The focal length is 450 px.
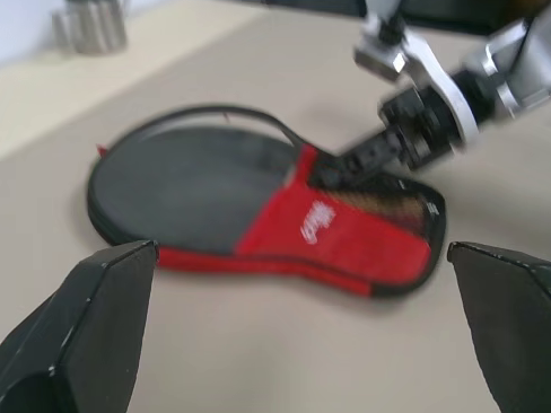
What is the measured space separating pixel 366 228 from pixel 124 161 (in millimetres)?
214

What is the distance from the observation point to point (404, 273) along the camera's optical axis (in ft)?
0.904

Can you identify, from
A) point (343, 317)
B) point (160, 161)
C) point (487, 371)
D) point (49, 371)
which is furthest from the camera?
point (160, 161)

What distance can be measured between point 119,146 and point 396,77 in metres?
0.245

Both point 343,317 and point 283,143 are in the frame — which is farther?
point 283,143

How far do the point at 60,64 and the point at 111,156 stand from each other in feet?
1.098

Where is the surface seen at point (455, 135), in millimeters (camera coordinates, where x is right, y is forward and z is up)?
(128, 318, 50)

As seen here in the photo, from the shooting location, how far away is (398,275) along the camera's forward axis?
275mm

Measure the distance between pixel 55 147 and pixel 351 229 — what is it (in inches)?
12.43

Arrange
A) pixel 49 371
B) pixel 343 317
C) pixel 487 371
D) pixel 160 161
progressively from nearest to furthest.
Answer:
pixel 49 371
pixel 487 371
pixel 343 317
pixel 160 161

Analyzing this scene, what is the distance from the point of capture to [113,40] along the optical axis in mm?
643

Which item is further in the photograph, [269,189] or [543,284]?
[269,189]

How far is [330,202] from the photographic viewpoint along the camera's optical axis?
12.57 inches

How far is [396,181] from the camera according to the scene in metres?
0.358

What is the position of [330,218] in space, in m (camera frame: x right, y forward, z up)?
(0.038, 0.310, -0.009)

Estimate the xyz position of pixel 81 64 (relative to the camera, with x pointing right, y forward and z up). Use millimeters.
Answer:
(-277, 631, 203)

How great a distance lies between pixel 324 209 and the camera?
1.036ft

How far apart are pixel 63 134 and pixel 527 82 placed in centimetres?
42.7

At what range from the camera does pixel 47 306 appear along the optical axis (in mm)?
66

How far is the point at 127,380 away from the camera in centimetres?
7.9

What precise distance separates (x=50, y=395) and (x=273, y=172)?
0.320m

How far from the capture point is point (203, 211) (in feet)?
1.093

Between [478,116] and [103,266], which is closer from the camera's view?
[103,266]
